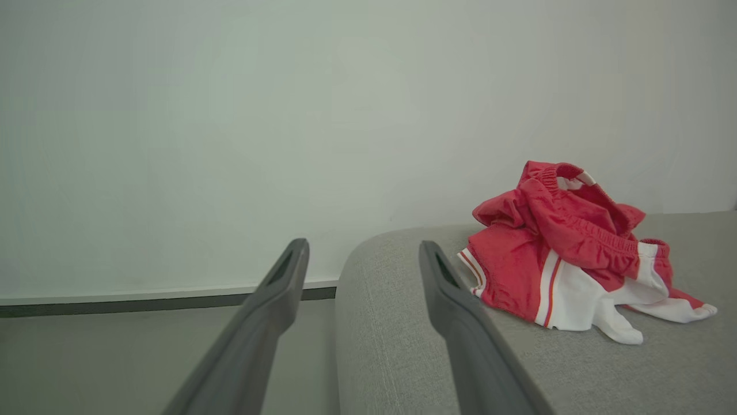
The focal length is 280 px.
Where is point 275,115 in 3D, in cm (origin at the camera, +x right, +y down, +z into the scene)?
(-20.1, -25.1, 61.0)

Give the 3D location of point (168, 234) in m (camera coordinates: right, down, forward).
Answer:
(-0.500, 0.011, 0.694)

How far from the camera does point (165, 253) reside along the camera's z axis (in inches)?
28.20

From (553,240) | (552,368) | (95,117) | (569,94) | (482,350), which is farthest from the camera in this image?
(569,94)

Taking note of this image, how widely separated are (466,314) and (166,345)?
2.799ft

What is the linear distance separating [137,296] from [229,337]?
92.2 centimetres

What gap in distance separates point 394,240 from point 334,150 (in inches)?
12.13

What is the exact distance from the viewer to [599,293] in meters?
0.26

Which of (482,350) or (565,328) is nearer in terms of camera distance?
(482,350)

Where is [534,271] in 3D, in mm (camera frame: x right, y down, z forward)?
(175, 44, 287)

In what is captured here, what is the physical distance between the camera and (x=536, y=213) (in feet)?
0.95

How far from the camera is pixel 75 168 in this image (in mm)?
593

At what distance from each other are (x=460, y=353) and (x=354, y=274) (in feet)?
1.23

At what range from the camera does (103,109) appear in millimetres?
554

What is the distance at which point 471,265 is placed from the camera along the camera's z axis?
1.134 feet

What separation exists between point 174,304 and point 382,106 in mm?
780

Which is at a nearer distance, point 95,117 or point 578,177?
point 578,177

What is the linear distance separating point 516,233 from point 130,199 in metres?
0.80

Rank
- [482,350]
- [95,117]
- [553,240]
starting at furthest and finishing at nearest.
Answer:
[95,117]
[553,240]
[482,350]

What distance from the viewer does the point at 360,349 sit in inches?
12.84

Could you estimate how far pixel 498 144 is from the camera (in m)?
0.71

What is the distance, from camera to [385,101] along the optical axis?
627 mm

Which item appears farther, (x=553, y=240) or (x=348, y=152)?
(x=348, y=152)
